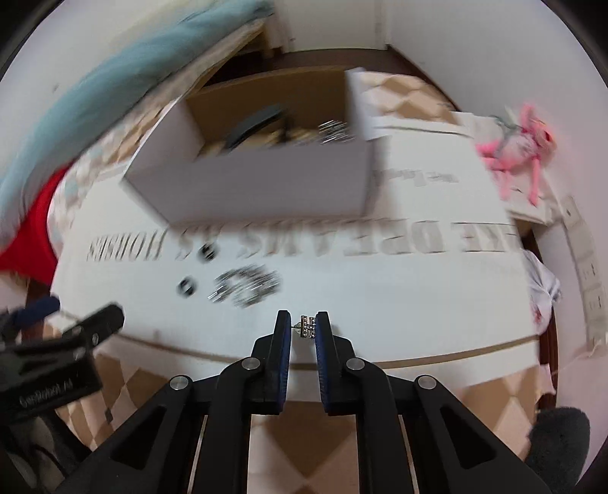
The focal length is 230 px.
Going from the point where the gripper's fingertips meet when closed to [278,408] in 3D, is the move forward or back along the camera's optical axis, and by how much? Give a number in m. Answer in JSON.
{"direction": "back", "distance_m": 0.063}

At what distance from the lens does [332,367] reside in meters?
0.079

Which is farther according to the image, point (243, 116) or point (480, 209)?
point (243, 116)

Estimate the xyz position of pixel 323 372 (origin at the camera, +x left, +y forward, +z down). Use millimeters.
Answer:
(-8, 78, 42)

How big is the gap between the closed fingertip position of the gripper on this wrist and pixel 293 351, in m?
0.022

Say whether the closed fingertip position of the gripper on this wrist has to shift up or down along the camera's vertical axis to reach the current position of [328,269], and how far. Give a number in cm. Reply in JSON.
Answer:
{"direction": "up", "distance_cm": 2.9}

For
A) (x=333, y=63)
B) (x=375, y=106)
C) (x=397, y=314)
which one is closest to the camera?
(x=397, y=314)

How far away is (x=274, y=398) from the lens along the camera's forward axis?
6.7cm

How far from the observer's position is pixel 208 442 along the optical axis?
43mm

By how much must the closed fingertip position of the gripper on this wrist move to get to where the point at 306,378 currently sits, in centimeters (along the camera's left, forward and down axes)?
(-0.2, -0.2, 3.5)

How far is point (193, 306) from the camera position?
0.507 ft

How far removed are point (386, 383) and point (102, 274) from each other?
10.53 inches

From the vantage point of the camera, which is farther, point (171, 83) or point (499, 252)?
point (171, 83)

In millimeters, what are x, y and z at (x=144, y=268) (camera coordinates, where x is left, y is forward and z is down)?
(141, 175, 9)

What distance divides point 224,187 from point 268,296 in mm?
77

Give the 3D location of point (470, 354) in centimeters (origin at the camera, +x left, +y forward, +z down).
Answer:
(-11.1, 11.6, 6.4)

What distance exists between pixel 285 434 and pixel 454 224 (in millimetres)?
191

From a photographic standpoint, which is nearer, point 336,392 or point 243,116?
point 336,392

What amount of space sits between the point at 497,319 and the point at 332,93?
0.774 ft

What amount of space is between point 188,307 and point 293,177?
0.116m

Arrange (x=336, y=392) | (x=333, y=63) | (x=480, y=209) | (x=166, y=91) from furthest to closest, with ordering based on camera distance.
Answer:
(x=333, y=63) > (x=166, y=91) > (x=480, y=209) > (x=336, y=392)

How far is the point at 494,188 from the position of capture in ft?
0.546

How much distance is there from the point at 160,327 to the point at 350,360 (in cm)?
14.6

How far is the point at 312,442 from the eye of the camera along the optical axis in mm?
109

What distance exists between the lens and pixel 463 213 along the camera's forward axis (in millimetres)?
159

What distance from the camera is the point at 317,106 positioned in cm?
19.3

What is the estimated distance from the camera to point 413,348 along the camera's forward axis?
125 mm
